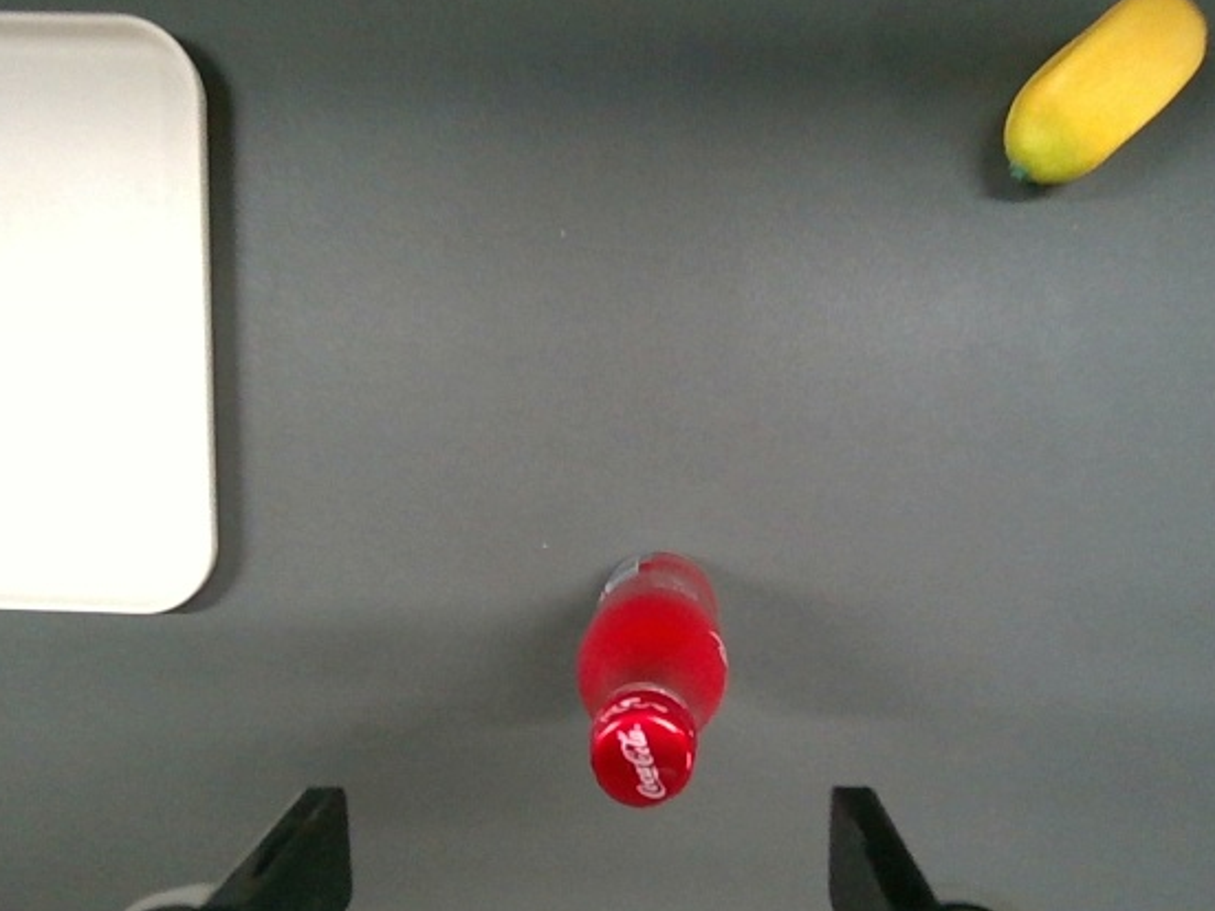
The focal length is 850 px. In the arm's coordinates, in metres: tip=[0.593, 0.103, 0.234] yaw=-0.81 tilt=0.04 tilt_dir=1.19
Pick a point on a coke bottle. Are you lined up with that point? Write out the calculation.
Coke bottle: at (650, 654)
Where the gripper would land: (606, 674)
Gap right in the image ≈ 0.013 m
Gap up in the image ≈ 0.000 m
Image right, in the arm's axes = (cos(yaw), sin(yaw)) = (cos(-0.81), sin(-0.81)) = (0.689, -0.724)
Image up, in the arm's axes = (-sin(yaw), cos(yaw)) = (0.724, 0.689)
Move = gap right × image right + gap up × image up = 0.013 × (0.689, -0.724) + 0.000 × (0.724, 0.689) = (0.009, -0.009) m
Goal = tip + move = (0.593, 0.103) + (0.009, -0.009) = (0.602, 0.094) m
Distance to move = √(0.009² + (-0.009)²) = 0.013 m
Lined up (within 0.02 m)? 0.013 < 0.02, so yes
